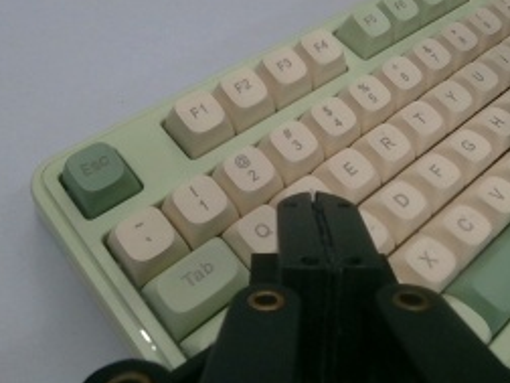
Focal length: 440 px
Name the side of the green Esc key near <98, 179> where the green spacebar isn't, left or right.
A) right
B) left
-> B
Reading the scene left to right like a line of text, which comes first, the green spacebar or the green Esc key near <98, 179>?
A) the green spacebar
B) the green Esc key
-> B
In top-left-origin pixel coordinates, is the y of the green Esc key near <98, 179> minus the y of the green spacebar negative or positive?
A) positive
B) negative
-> B
